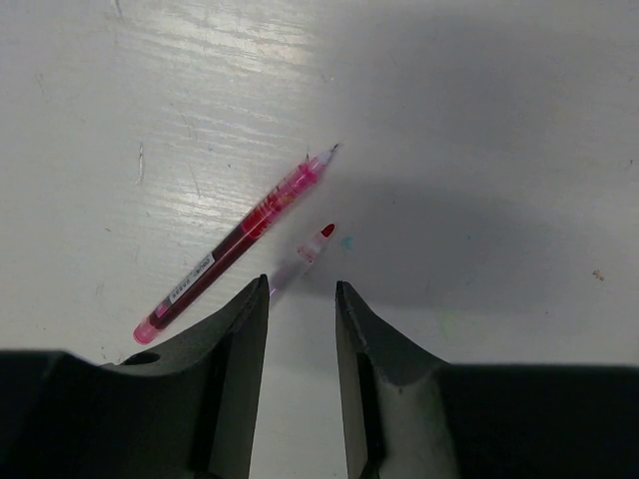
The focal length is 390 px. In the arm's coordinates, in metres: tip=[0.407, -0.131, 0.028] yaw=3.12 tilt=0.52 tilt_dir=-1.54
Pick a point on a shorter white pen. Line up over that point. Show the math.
Shorter white pen: at (307, 253)
Spot straight below the gripper: (305, 270)
Gap right in the image ≈ 0.001 m
Gap up in the image ≈ 0.007 m
Image right, in the arm's axes = (cos(yaw), sin(yaw)) = (cos(3.12), sin(3.12)) = (-1.000, 0.022)
Image up, in the arm's axes = (-sin(yaw), cos(yaw)) = (-0.022, -1.000)
Move = gap right × image right + gap up × image up = 0.001 × (-1.000, 0.022) + 0.007 × (-0.022, -1.000) = (-0.001, -0.007) m
Target = tip + move = (0.407, -0.131) + (-0.001, -0.007) = (0.406, -0.138) m
Length of the move = √((-0.001)² + (-0.007)²) = 0.007 m
Already lined up (within 0.02 m)? 0.007 < 0.02, so yes
